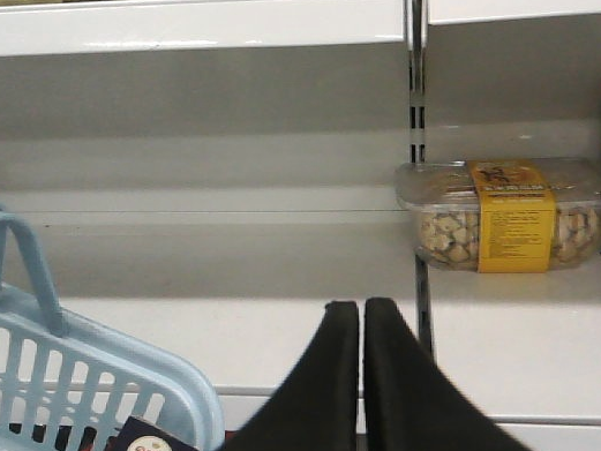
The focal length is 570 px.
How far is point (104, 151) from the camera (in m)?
0.776
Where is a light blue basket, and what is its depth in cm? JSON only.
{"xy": [68, 362], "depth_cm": 34.0}
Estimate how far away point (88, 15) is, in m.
0.383
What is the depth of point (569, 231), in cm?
59.0
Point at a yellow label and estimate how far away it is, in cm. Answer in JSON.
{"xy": [516, 197], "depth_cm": 58.5}
